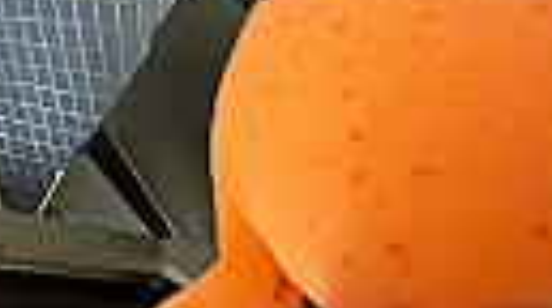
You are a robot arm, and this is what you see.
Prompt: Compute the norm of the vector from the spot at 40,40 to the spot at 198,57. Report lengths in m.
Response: 0.630

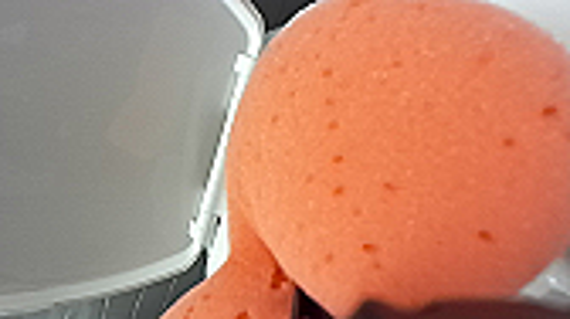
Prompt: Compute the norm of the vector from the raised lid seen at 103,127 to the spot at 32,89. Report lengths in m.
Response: 0.055

